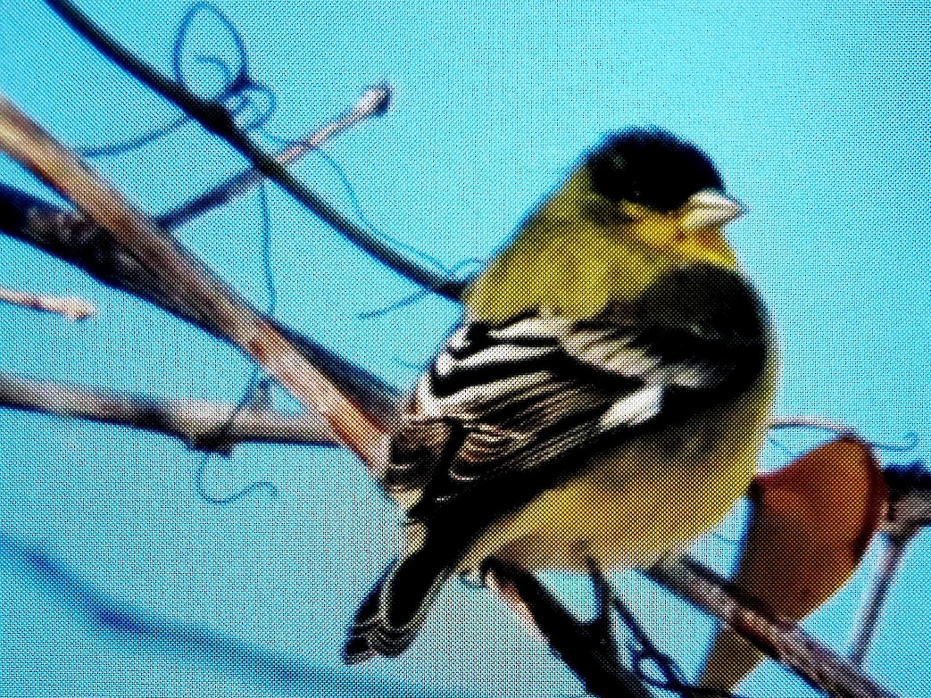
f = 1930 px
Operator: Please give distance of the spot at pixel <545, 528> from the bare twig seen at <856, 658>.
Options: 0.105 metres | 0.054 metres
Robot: 0.054 metres
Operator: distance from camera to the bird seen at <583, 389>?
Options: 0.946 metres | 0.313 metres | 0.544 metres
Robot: 0.313 metres
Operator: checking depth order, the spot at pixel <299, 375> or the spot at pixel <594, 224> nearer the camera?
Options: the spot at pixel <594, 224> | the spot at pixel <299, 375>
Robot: the spot at pixel <299, 375>
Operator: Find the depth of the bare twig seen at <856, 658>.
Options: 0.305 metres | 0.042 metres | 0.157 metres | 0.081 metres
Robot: 0.305 metres
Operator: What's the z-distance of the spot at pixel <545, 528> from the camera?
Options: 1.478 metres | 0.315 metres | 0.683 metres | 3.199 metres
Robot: 0.315 metres
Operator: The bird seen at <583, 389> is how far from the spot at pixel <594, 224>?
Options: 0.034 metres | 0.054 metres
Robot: 0.054 metres
